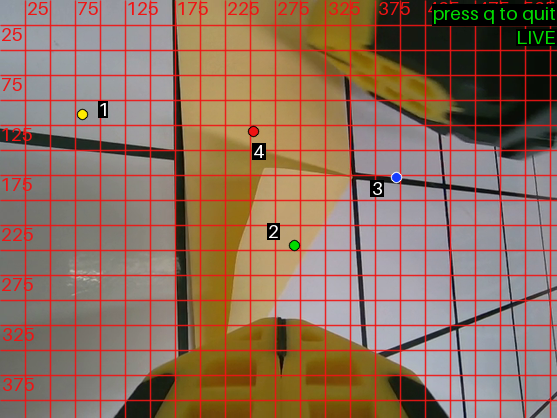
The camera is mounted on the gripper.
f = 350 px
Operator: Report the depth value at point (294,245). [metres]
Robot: 0.160
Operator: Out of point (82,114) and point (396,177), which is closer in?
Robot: point (82,114)
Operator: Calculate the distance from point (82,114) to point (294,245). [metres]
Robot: 0.099
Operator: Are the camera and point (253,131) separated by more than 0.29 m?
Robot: Nope.
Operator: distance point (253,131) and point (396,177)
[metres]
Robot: 0.107
